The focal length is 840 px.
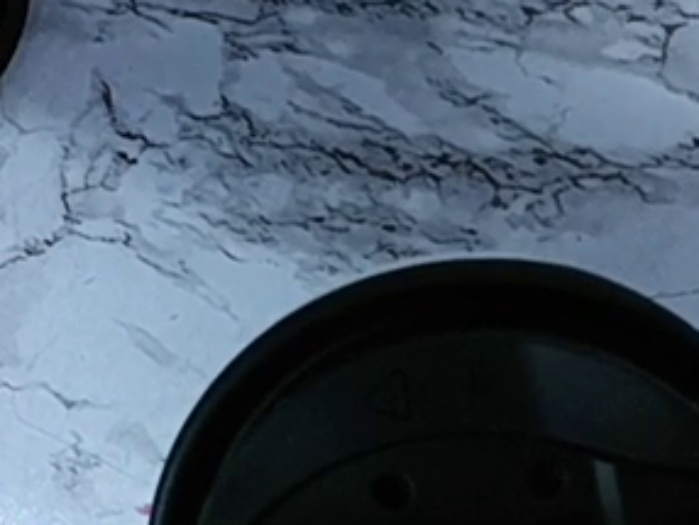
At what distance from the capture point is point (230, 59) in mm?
241

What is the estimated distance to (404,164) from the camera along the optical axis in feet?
0.75

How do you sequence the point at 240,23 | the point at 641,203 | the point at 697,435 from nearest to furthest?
the point at 697,435, the point at 641,203, the point at 240,23

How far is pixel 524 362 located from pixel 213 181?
0.519 feet

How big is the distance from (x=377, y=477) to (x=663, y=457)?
0.105 feet

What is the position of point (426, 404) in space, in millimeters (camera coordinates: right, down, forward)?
(8, 16, 94)

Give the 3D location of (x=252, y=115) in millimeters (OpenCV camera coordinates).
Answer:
(-28, -41, 238)

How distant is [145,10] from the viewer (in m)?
0.25

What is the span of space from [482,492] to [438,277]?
1.09 inches

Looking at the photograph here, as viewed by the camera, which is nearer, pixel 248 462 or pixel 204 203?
pixel 248 462

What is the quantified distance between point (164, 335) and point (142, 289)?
15 millimetres

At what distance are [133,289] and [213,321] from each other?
0.085 feet

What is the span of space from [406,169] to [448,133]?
1.5 centimetres

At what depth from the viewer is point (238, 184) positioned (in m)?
0.23

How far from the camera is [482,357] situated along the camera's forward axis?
9.3cm

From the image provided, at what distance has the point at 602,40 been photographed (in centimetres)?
22.6

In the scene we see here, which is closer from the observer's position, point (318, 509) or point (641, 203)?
point (318, 509)

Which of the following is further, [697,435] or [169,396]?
[169,396]

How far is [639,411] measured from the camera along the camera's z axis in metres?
0.09

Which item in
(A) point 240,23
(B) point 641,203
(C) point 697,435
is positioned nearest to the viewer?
(C) point 697,435

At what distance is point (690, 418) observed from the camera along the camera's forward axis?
0.287 feet

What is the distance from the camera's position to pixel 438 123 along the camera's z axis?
22.9cm

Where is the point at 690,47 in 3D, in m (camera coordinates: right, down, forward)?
(0.097, -0.061, 0.222)
